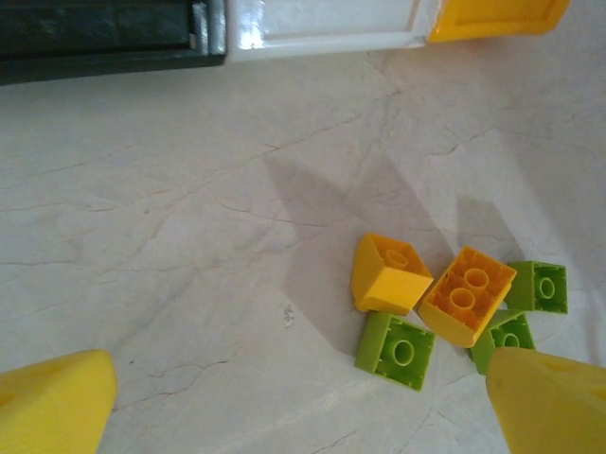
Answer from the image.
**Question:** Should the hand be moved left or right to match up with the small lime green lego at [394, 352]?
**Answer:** right

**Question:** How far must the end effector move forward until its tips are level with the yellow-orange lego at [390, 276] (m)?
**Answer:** 0.091 metres

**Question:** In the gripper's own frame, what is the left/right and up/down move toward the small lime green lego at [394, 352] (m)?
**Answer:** right 0.052 metres, then down 0.075 metres

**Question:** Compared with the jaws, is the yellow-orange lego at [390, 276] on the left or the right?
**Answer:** right

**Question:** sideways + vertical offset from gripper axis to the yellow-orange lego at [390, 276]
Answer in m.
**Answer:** right 0.047 metres, then down 0.033 metres

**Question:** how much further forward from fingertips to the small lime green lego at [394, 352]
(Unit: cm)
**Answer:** 8.2 centimetres

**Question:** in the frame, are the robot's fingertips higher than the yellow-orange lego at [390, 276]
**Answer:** no

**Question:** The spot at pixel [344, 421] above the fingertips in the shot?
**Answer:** no

